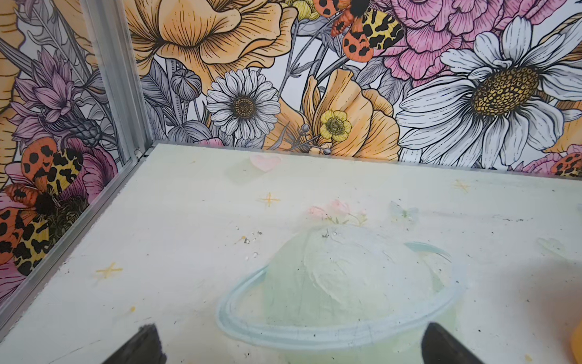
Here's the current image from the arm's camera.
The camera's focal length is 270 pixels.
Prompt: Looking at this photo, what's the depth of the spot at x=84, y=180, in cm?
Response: About 39.7 cm from the camera.

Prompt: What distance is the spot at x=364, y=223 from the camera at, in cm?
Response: Maybe 35.8 cm.

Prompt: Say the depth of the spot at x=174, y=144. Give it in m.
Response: 0.528 m or so.

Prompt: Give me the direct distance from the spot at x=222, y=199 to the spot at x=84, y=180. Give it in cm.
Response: It comes to 21.0 cm.

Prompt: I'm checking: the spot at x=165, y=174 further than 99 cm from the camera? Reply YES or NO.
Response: NO.

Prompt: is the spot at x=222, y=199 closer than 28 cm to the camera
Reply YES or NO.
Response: NO.

